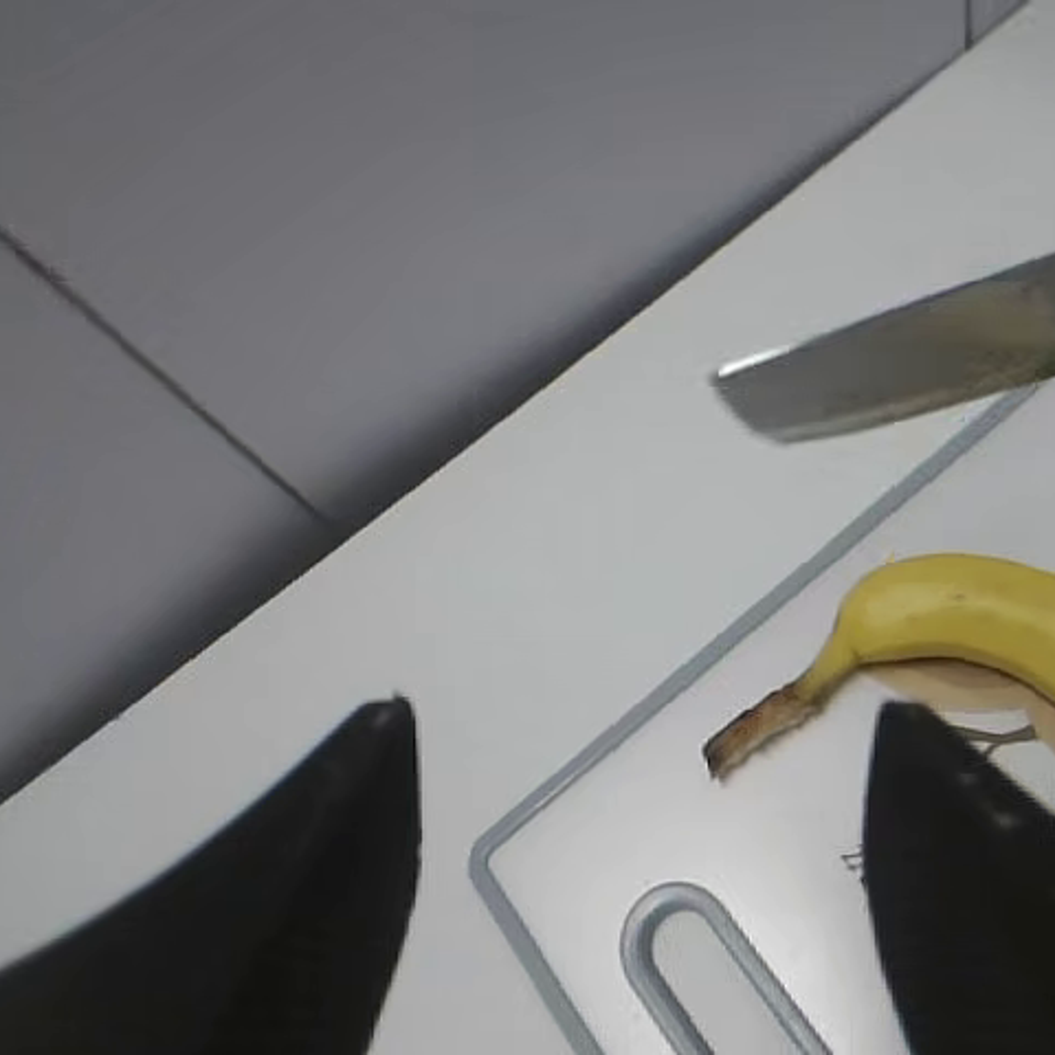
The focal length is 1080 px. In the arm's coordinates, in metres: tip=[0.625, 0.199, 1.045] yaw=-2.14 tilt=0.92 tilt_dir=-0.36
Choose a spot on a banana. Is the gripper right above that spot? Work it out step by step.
Banana: pixel (1053, 647)
Going straight down, the gripper lands at: (852, 1020)
Offset right in the image ≈ 0.078 m
Offset up in the image ≈ 0.105 m
Image right, in the arm's axes = (cos(yaw), sin(yaw)) = (cos(-2.14), sin(-2.14)) = (-0.539, -0.842)
Image up, in the arm's axes = (-sin(yaw), cos(yaw)) = (0.842, -0.539)
Move = offset right · image right + offset up · image up = 0.078 · (-0.539, -0.842) + 0.105 · (0.842, -0.539) = (0.046, -0.122) m
Target = tip + move = (0.625, 0.199) + (0.046, -0.122) = (0.671, 0.077) m
Length of the move = √(0.046² + (-0.122)²) = 0.130 m
Lined up (within 0.02 m)? 0.130 ≥ 0.02, so no
